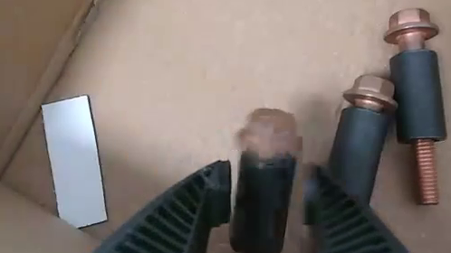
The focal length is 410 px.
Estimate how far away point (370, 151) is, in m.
0.15
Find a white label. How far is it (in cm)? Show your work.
Position in the image: (73, 160)
Opposite edges: (64, 100), (86, 227)
Span in the image = √((86 − 64)² + (227 − 100)²) = 129 px
Physical span ≈ 5.0 cm
Distance from the camera = focal length × physical span / span in the image = 410 × 5.0 / 129 = 15.9 cm
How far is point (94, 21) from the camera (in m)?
0.17
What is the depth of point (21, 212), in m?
0.14
